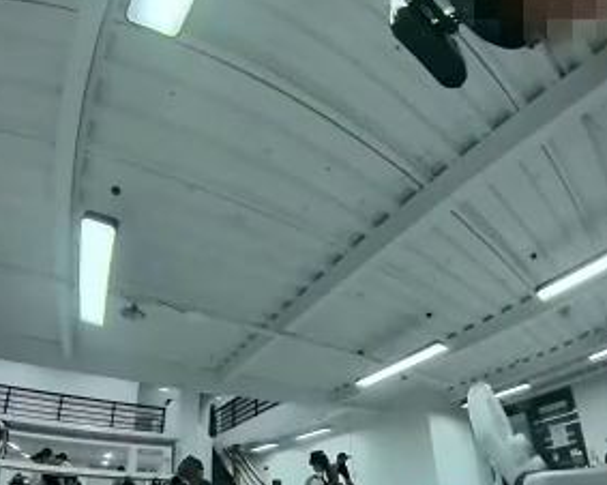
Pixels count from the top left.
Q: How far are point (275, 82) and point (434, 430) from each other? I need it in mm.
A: My estimate is 4551 mm.
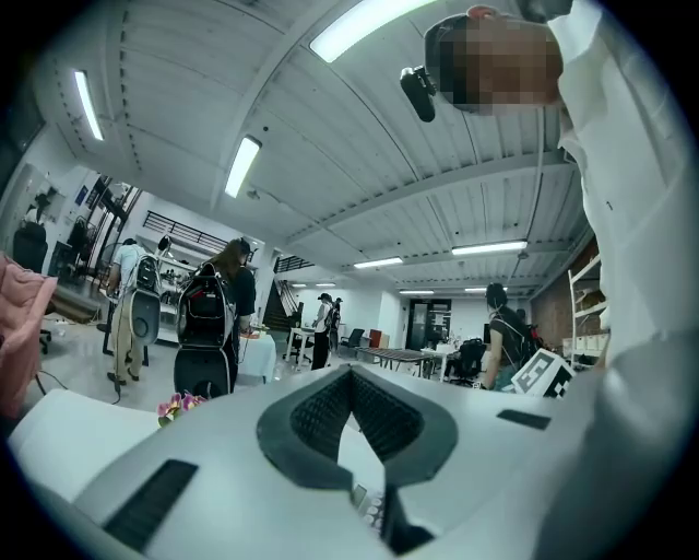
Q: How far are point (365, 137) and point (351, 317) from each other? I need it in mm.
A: My estimate is 4622 mm.
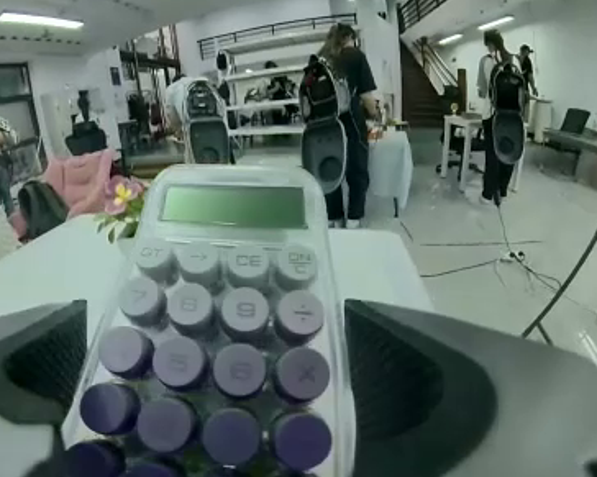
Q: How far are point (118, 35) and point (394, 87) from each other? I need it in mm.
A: My estimate is 5852 mm.
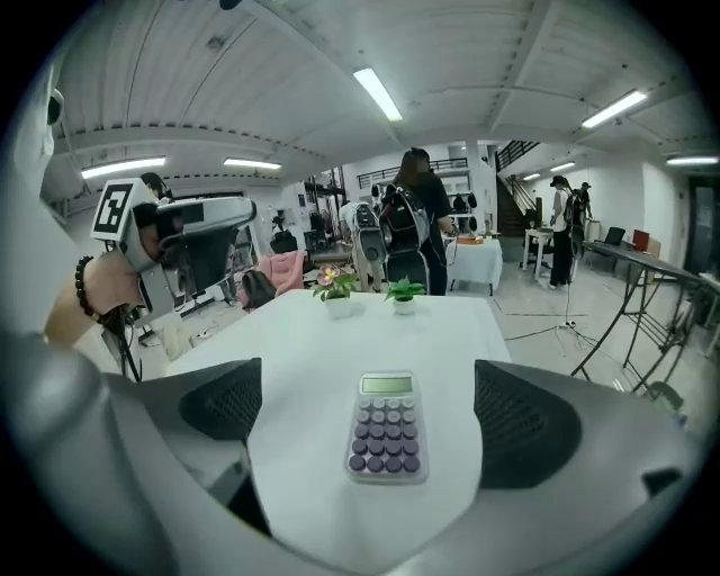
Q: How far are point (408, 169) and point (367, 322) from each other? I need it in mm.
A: My estimate is 1114 mm.
